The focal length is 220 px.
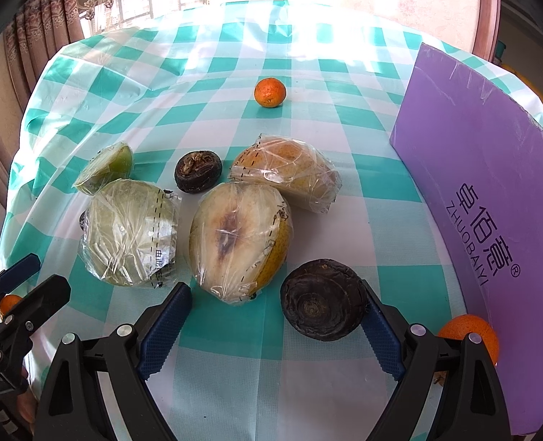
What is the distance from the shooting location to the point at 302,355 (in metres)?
0.097

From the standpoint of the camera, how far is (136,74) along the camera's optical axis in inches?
11.84

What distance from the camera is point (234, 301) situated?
95mm

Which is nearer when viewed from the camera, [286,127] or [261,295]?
[261,295]

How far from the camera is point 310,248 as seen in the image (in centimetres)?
13.4

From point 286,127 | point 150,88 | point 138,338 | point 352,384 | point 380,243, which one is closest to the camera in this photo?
point 138,338

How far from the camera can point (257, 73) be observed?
0.342 m

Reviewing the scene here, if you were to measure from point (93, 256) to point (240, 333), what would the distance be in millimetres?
94

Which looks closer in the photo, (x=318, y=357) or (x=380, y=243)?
(x=318, y=357)

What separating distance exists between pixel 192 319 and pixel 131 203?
0.071 meters

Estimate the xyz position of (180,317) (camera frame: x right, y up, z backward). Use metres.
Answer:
(-0.045, -0.048, -0.097)

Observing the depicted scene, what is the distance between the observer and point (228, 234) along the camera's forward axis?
0.108 metres

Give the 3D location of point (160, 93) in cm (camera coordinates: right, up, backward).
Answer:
(-19.4, 22.4, -31.1)

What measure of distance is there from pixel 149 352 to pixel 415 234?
172 mm

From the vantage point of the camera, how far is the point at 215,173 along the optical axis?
0.520 feet

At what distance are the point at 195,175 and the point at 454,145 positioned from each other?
184 mm

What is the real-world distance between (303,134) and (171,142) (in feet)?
0.450

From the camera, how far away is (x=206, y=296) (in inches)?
4.58

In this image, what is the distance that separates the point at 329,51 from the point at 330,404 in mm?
557

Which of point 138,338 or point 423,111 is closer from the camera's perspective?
point 138,338

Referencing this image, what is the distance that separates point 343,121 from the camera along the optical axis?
22.8 cm

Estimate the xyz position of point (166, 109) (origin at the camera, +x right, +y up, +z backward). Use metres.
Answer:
(-0.149, 0.159, -0.264)

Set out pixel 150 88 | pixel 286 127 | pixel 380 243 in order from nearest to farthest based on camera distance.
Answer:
pixel 380 243 → pixel 286 127 → pixel 150 88
